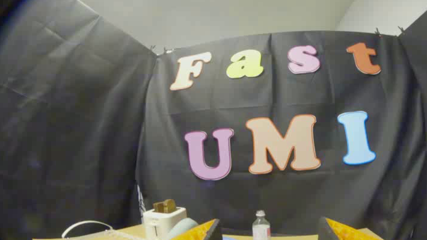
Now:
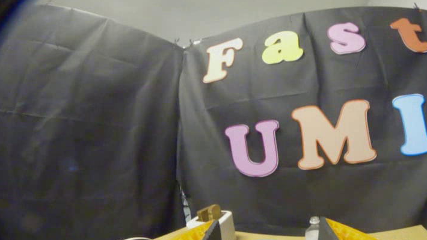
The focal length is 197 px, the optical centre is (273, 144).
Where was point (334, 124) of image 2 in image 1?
[283, 135]
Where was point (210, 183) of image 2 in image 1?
[166, 183]
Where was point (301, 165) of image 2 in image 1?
[252, 170]
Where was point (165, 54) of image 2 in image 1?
[140, 58]
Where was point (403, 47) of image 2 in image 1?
[354, 69]
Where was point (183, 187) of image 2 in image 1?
[140, 186]
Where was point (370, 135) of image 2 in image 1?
[315, 145]
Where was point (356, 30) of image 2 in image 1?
[314, 53]
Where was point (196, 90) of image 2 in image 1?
[163, 96]
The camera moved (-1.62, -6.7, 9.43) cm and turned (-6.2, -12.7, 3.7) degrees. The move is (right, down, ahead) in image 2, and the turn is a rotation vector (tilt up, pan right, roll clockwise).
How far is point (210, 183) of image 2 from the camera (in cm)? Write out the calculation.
In image 1: (166, 183)
Lens distortion: too large to triangulate
Estimated depth ≈ 103.6 cm
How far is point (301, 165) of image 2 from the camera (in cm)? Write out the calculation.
In image 1: (252, 170)
Lens distortion: too large to triangulate
Estimated depth ≈ 88.3 cm
